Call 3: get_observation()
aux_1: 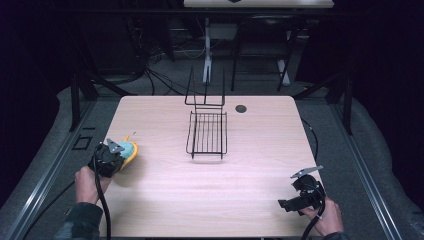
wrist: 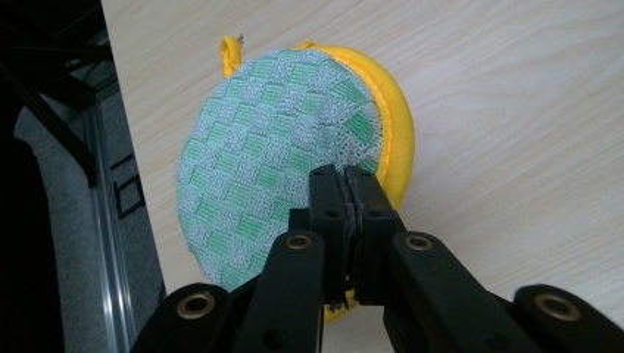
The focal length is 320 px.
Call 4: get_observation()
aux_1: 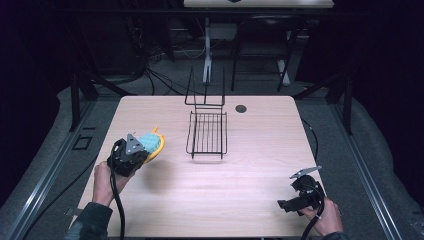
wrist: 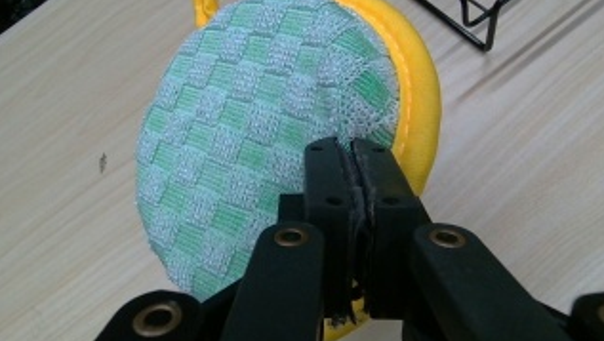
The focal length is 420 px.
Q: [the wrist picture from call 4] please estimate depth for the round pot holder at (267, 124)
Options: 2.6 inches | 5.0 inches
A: 5.0 inches
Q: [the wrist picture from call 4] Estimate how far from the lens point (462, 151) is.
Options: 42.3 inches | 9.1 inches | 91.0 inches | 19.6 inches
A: 9.1 inches
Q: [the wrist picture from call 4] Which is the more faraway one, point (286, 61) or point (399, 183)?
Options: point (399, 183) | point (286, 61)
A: point (286, 61)
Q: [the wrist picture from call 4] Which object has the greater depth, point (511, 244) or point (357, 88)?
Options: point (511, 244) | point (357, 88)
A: point (511, 244)
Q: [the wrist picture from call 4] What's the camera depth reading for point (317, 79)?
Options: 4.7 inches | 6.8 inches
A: 4.7 inches
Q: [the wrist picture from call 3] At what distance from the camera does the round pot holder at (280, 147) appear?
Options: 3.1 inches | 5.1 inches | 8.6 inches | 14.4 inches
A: 5.1 inches
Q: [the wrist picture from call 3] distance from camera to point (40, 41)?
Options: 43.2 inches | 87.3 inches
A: 43.2 inches
